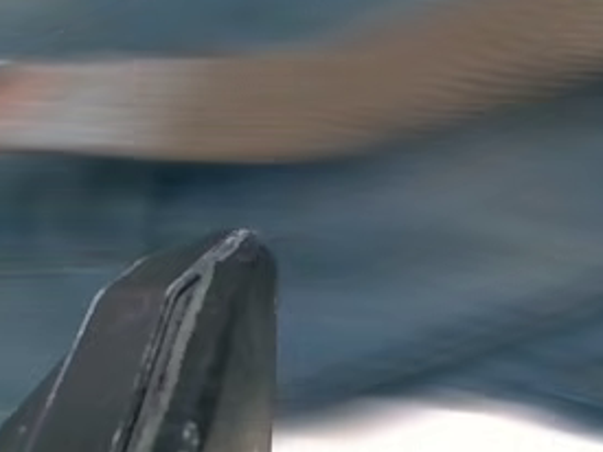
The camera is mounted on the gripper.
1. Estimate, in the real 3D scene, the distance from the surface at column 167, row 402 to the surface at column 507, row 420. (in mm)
143 mm
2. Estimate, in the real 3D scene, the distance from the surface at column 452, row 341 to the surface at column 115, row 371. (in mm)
142 mm
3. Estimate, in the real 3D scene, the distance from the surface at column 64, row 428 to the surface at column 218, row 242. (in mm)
26 mm
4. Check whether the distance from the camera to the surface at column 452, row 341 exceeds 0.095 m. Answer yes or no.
yes
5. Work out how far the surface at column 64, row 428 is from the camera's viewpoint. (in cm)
6.4 cm
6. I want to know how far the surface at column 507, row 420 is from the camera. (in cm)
19.3 cm
